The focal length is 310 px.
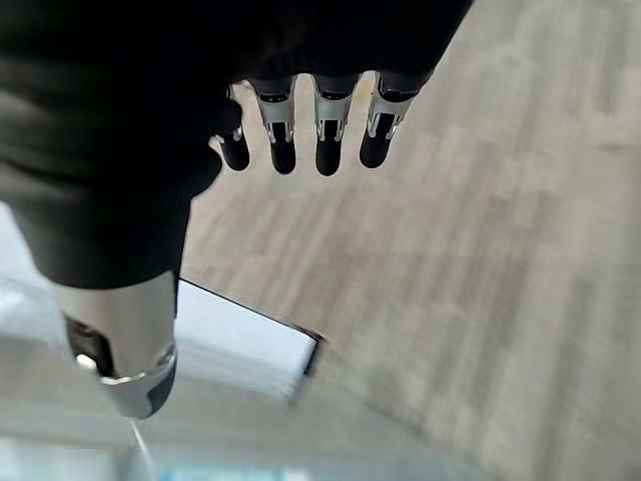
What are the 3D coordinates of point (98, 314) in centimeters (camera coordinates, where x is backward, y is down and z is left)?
(-5.7, 1.1, 3.7)

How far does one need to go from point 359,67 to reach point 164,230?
0.161ft

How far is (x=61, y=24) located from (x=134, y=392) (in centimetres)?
9.8

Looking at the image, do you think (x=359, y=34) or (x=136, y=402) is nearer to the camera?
(x=359, y=34)

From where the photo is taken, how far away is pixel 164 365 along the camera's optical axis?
0.100m

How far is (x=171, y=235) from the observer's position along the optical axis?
0.056 m

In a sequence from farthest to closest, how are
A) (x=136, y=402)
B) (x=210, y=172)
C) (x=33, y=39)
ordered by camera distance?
(x=136, y=402), (x=210, y=172), (x=33, y=39)

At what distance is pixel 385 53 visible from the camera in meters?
0.060

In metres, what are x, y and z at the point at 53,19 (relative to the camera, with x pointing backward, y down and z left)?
(-0.037, -0.028, 0.030)

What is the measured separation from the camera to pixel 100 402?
27.1 cm

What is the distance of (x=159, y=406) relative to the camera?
115 mm

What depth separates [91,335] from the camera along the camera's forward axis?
81 millimetres

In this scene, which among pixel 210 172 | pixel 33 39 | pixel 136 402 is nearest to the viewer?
pixel 33 39

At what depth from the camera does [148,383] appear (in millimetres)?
100

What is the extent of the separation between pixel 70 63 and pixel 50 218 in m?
0.022

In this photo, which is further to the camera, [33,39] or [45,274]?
[45,274]

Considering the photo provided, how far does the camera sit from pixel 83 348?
0.084 m

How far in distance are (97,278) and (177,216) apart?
0.056 feet

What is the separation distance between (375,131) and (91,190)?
0.400 ft

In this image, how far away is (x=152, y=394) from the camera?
4.14 inches

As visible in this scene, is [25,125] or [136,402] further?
[136,402]

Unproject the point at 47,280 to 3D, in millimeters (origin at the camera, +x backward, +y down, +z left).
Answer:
(-56, 4, 45)

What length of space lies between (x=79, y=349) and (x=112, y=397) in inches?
0.95
